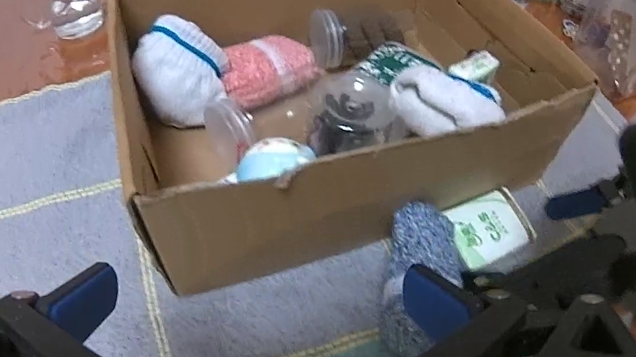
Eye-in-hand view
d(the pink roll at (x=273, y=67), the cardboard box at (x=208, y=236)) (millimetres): 178
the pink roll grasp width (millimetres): 77
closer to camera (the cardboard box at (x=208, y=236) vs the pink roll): cardboard box
